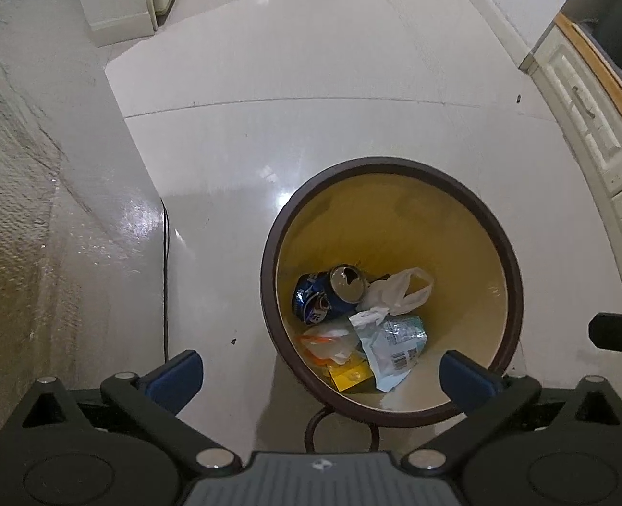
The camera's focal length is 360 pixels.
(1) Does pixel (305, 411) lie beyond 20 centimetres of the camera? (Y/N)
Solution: Y
